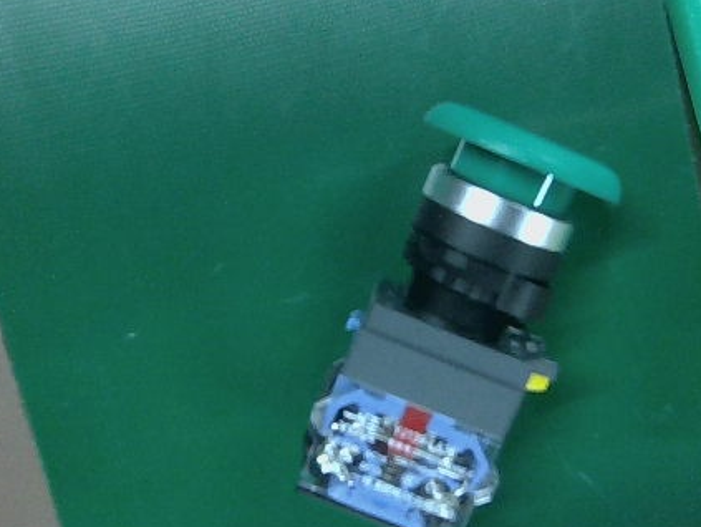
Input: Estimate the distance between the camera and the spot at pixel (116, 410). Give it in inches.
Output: 6.6 in
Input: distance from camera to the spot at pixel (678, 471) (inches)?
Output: 6.3 in
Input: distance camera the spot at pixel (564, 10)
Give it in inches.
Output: 6.1 in
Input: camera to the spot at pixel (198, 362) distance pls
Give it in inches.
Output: 6.5 in
